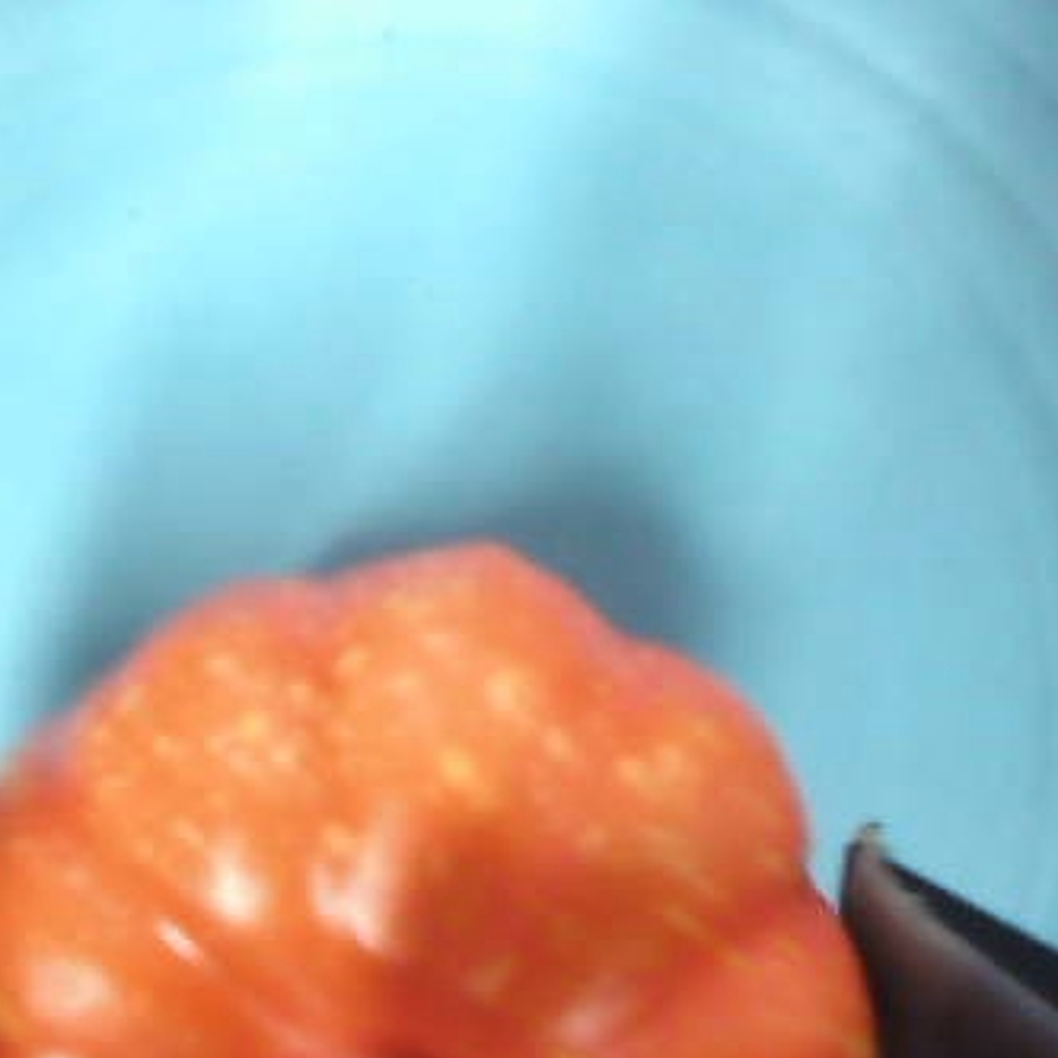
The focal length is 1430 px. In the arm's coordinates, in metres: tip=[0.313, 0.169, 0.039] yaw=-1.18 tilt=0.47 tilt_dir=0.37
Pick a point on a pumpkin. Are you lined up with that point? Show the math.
Pumpkin: at (409, 801)
Where the gripper would land: (381, 881)
Offset right in the picture ~ 0.002 m
Offset up in the picture ~ 0.009 m
Picture right, in the arm's axes = (cos(yaw), sin(yaw)) = (cos(-1.18), sin(-1.18)) = (0.381, -0.925)
Picture up, in the arm's axes = (-sin(yaw), cos(yaw)) = (0.925, 0.381)
Move = offset right * picture right + offset up * picture up = 0.002 * (0.381, -0.925) + 0.009 * (0.925, 0.381) = (0.009, 0.002) m
Target = tip + move = (0.313, 0.169) + (0.009, 0.002) = (0.322, 0.171) m
Distance to move = sqrt(0.009**2 + 0.002**2) = 0.009 m
Lined up (within 0.02 m)? 0.009 < 0.02, so yes
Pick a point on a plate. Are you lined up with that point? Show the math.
Plate: at (291, 231)
Where the gripper would land: (381, 881)
Offset right in the picture ~ -0.011 m
Offset up in the picture ~ 0.071 m
Picture right, in the arm's axes = (cos(yaw), sin(yaw)) = (cos(-1.18), sin(-1.18)) = (0.381, -0.925)
Picture up, in the arm's axes = (-sin(yaw), cos(yaw)) = (0.925, 0.381)
Move = offset right * picture right + offset up * picture up = -0.011 * (0.381, -0.925) + 0.071 * (0.925, 0.381) = (0.061, 0.037) m
Target = tip + move = (0.313, 0.169) + (0.061, 0.037) = (0.374, 0.206) m
Distance to move = sqrt(0.061**2 + 0.037**2) = 0.071 m
Lined up (within 0.02 m)? 0.071 >= 0.02, so no
